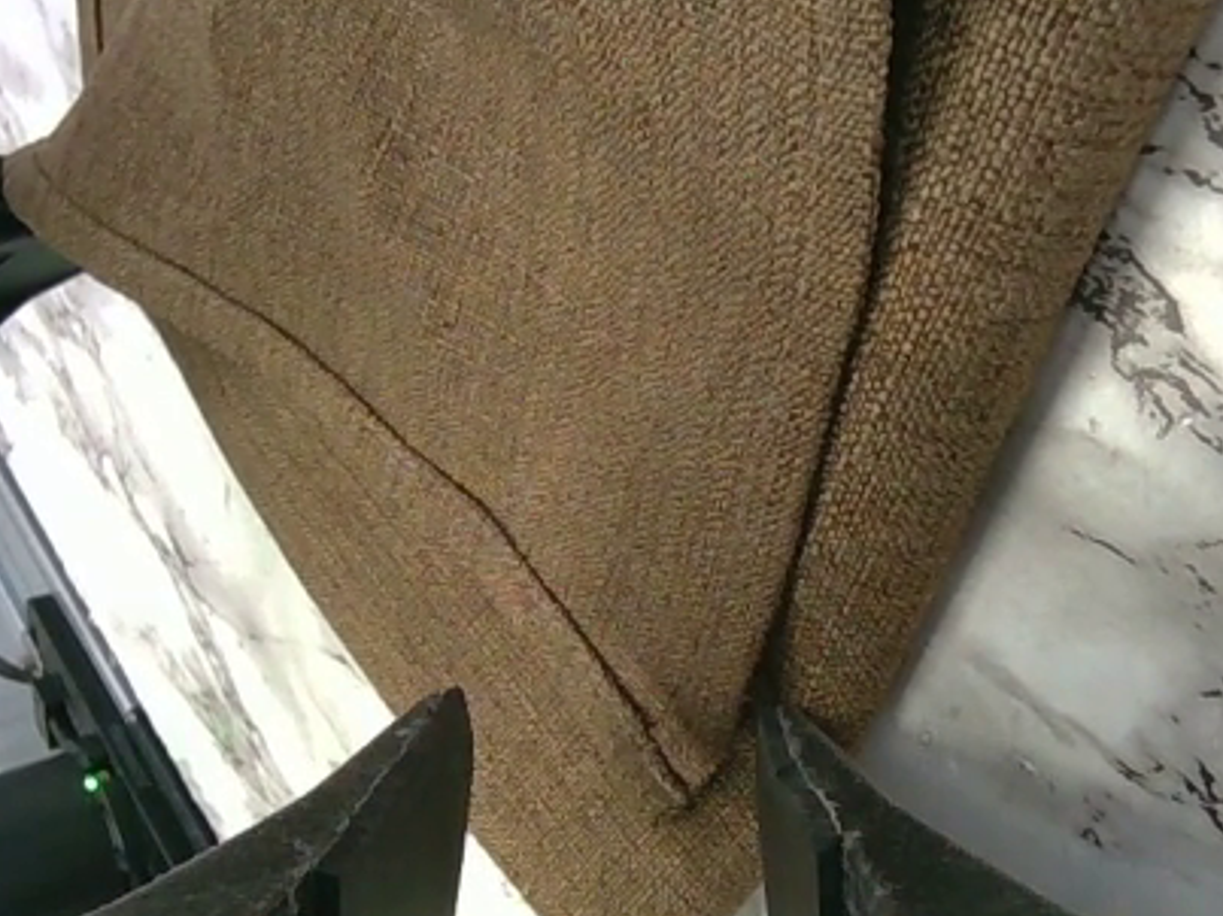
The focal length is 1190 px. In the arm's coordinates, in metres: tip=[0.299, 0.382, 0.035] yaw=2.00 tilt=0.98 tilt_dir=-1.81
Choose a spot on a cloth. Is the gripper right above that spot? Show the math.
Cloth: pixel (602, 219)
Spot straight below the gripper: (671, 707)
Gap right in the image ~ -0.010 m
Gap up in the image ~ 0.061 m
Image right, in the arm's axes = (cos(yaw), sin(yaw)) = (cos(2.00), sin(2.00)) = (-0.416, 0.909)
Image up, in the arm's axes = (-sin(yaw), cos(yaw)) = (-0.909, -0.416)
Move = gap right * image right + gap up * image up = -0.010 * (-0.416, 0.909) + 0.061 * (-0.909, -0.416) = (-0.051, -0.034) m
New position = tip + move = (0.299, 0.382) + (-0.051, -0.034) = (0.248, 0.348) m
Length of the move = sqrt((-0.051)**2 + (-0.034)**2) = 0.061 m
Lined up (within 0.02 m)? 0.061 >= 0.02, so no
